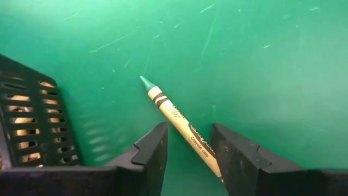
sideways and vertical correction to aim the gripper at the black tray at [33, 125]?
Answer:
left: 9.3 cm, up: 0.7 cm
sideways and vertical correction to aim the gripper at the green-tipped crayon at [174, 111]?
Answer:
left: 1.1 cm, up: 1.2 cm
